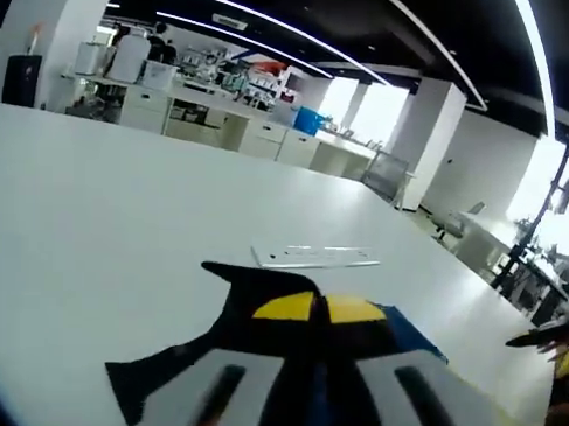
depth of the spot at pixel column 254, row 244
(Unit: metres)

0.435 metres

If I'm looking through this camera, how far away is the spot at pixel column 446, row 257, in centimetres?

69.9 centimetres

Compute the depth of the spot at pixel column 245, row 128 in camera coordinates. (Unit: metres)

2.174 metres

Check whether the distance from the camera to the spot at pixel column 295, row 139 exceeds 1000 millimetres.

yes

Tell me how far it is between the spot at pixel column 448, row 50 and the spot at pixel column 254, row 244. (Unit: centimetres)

395.0 centimetres

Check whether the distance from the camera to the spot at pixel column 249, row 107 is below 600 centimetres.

yes

